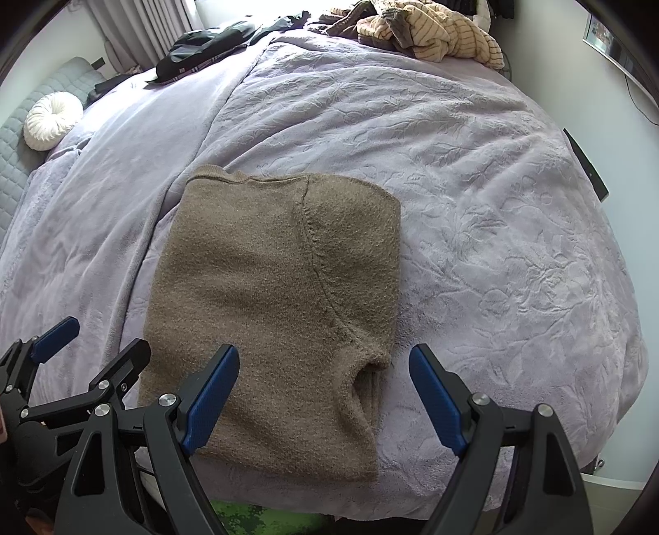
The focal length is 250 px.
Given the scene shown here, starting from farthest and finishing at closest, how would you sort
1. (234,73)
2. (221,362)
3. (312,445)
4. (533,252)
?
(234,73) > (533,252) > (312,445) > (221,362)

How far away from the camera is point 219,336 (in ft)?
0.572

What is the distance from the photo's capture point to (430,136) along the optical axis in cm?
29.9

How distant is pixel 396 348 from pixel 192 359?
0.518 ft

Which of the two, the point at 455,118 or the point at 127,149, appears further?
the point at 127,149

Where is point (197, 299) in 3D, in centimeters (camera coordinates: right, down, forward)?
(-10.4, 1.6, 19.1)

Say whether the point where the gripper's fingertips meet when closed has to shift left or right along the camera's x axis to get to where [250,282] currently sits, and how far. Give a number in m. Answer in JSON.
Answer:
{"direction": "left", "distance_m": 0.059}

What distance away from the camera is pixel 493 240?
222 mm

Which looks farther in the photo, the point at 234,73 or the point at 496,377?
the point at 234,73

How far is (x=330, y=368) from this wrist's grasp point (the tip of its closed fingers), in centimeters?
4.4

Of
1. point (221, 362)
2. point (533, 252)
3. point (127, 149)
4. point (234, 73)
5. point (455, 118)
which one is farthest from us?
point (234, 73)

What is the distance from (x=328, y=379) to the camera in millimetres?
162

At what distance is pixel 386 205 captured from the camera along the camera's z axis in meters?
0.222

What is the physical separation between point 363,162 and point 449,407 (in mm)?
294

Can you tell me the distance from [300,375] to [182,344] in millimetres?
93

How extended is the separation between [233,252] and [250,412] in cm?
12.9

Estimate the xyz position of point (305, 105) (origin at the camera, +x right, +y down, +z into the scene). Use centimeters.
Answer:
(-2.8, -27.6, 33.2)

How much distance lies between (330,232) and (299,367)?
105 millimetres

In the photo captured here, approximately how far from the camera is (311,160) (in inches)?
11.84

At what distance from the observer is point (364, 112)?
0.324 meters

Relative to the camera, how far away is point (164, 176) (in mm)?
325

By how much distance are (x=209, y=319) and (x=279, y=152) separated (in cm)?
24.8

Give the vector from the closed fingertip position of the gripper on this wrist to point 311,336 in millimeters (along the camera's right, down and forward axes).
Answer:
(-9, 4, 48)

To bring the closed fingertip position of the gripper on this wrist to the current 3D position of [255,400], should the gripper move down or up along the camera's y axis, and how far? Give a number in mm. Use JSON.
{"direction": "down", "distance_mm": 41}

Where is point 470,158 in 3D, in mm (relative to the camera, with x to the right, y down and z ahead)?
(203, -168, 277)

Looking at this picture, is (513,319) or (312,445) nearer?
(312,445)

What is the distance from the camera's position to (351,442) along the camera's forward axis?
13.2cm
